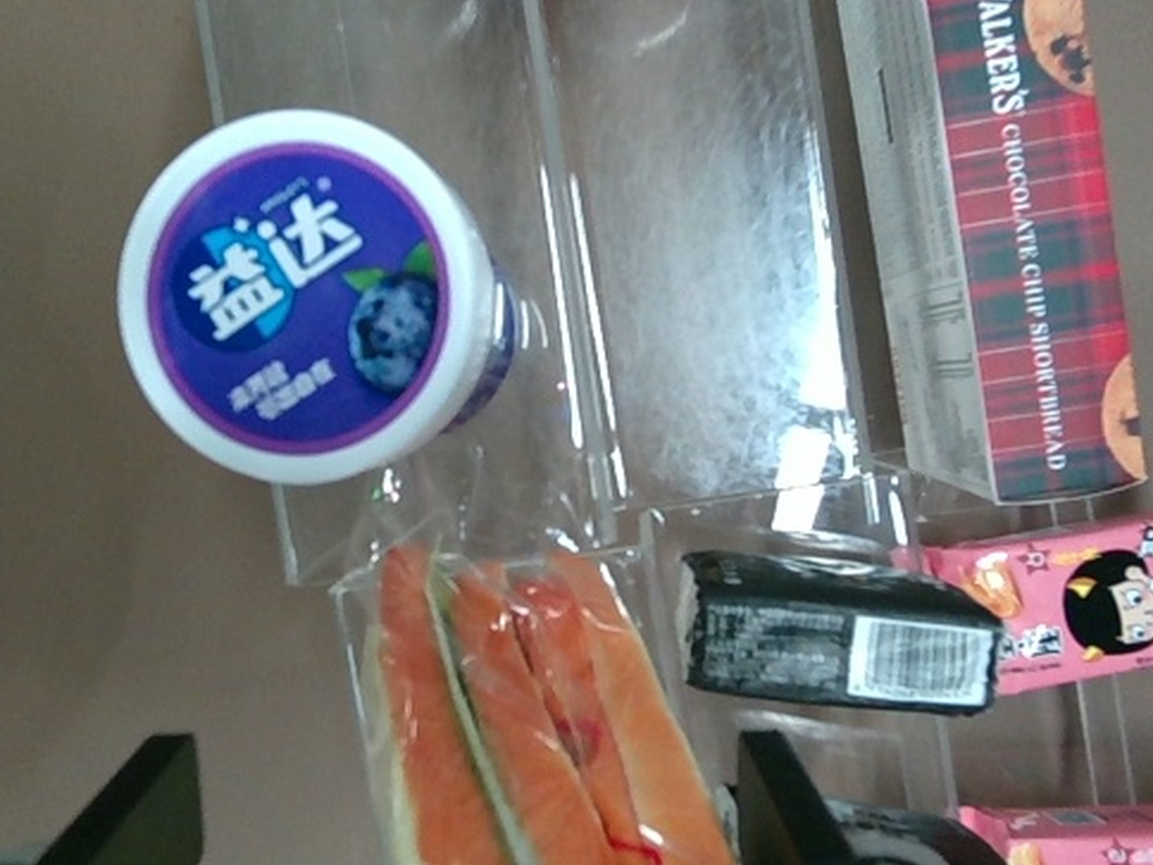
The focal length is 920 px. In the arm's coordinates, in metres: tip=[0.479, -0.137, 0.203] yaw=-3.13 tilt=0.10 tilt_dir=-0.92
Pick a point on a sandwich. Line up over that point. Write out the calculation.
Sandwich: pixel (549, 773)
Where the gripper would land: (476, 740)
Offset right in the image: about 0.013 m
Offset up in the image: about 0.000 m
Image right, in the arm's axes = (cos(yaw), sin(yaw)) = (cos(-3.13), sin(-3.13)) = (-1.000, -0.012)
Image up, in the arm's axes = (-sin(yaw), cos(yaw)) = (0.012, -1.000)
Move = offset right * image right + offset up * image up = 0.013 * (-1.000, -0.012) + 0.000 * (0.012, -1.000) = (-0.013, 0.000) m
Target = tip + move = (0.479, -0.137) + (-0.013, 0.000) = (0.466, -0.137) m
Length of the move = sqrt((-0.013)^2 + 0.000^2) = 0.013 m
Lined up before the move (within 0.02 m)? 0.013 < 0.02, so yes
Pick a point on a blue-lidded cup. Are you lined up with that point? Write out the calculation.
Blue-lidded cup: pixel (306, 296)
Where the gripper would land: (476, 740)
Offset right in the image: about -0.020 m
Offset up in the image: about 0.073 m
Image right, in the arm's axes = (cos(yaw), sin(yaw)) = (cos(-3.13), sin(-3.13)) = (-1.000, -0.012)
Image up, in the arm's axes = (-sin(yaw), cos(yaw)) = (0.012, -1.000)
Move = offset right * image right + offset up * image up = -0.020 * (-1.000, -0.012) + 0.073 * (0.012, -1.000) = (0.021, -0.073) m
Target = tip + move = (0.479, -0.137) + (0.021, -0.073) = (0.500, -0.210) m
Length of the move = sqrt(0.021^2 + (-0.073)^2) = 0.076 m
Lined up (within 0.02 m)? 0.076 >= 0.02, so no
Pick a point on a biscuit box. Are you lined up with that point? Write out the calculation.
Biscuit box: pixel (980, 139)
Where the gripper would land: (476, 740)
Offset right in the image: about 0.124 m
Offset up in the image: about 0.123 m
Image right, in the arm's axes = (cos(yaw), sin(yaw)) = (cos(-3.13), sin(-3.13)) = (-1.000, -0.012)
Image up, in the arm's axes = (-sin(yaw), cos(yaw)) = (0.012, -1.000)
Move = offset right * image right + offset up * image up = 0.124 * (-1.000, -0.012) + 0.123 * (0.012, -1.000) = (-0.123, -0.124) m
Target = tip + move = (0.479, -0.137) + (-0.123, -0.124) = (0.356, -0.261) m
Length of the move = sqrt((-0.123)^2 + (-0.124)^2) = 0.175 m
Lined up (within 0.02 m)? 0.175 >= 0.02, so no
